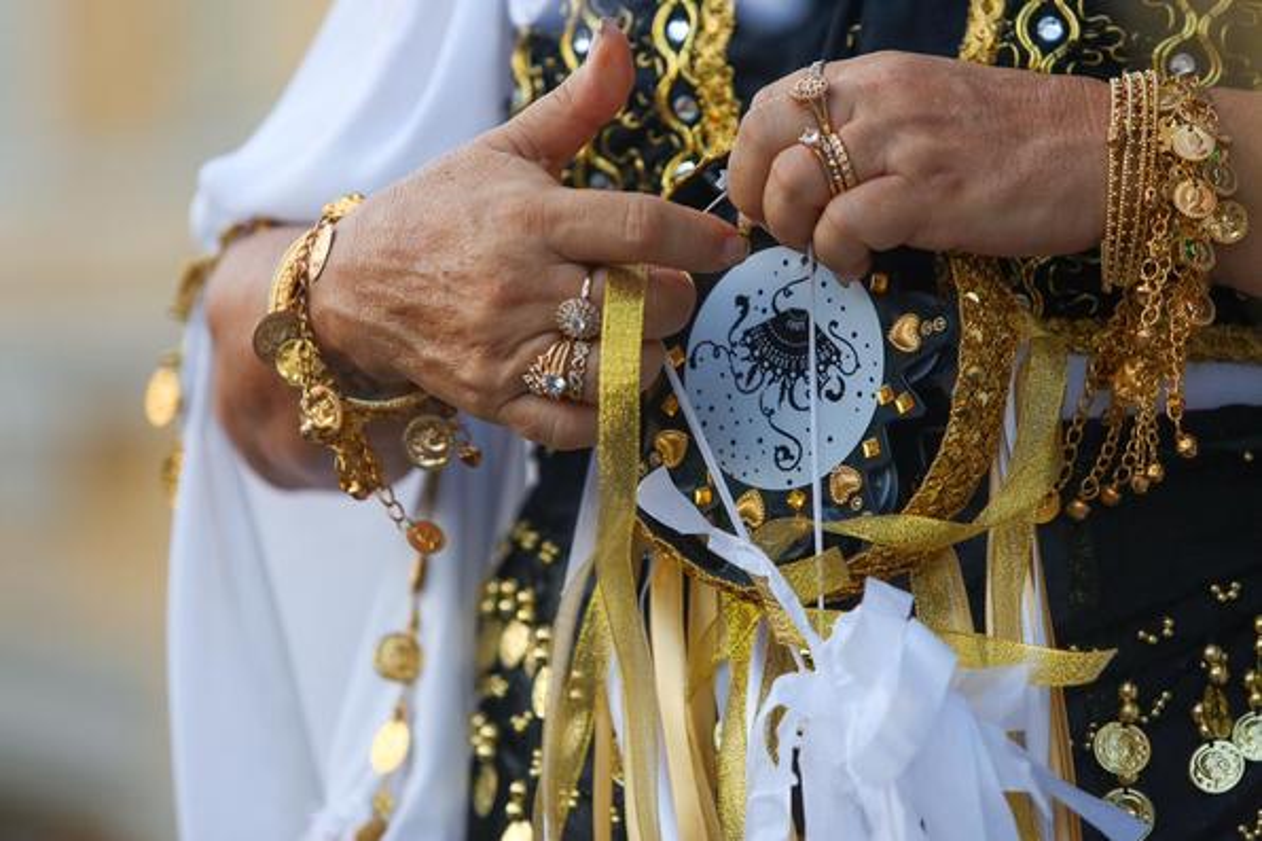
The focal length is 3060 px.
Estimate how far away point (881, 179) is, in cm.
109.0
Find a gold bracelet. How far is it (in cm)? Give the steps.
Location: (1155, 280)
Opposite edges: (1112, 505), (1184, 77)
Size in the image = √((1184 − 1112)² + (505 − 77)²) = 434 px
Real size ≈ 15.5 cm
Depth = focal length × real size ÷ size in the image = 3060 × 15.5 ÷ 434 = 109.3 cm
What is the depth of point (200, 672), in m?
1.405
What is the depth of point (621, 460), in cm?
110.2
